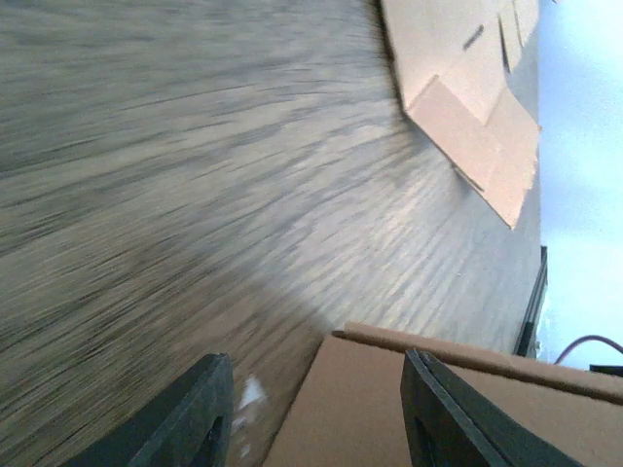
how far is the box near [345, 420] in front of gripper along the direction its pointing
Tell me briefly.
The approach-axis offset between the TCP and the box near [345, 420] is 0.012 m.
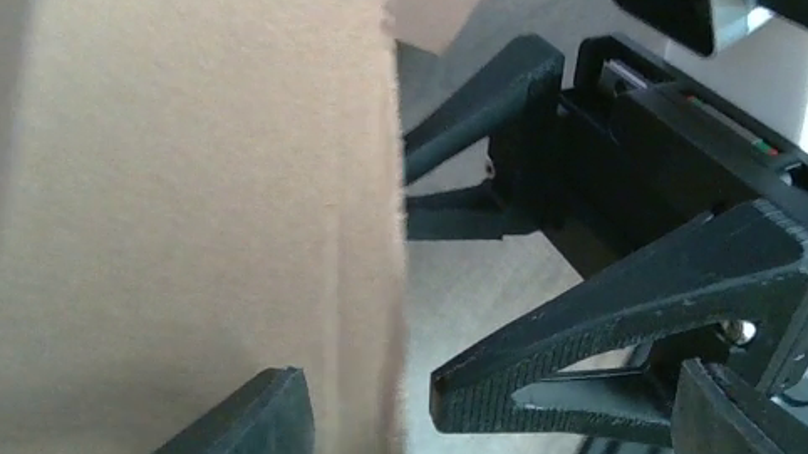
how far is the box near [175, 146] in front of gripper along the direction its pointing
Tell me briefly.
The approach-axis offset between the TCP and the box near [175, 146] is 0.032 m.
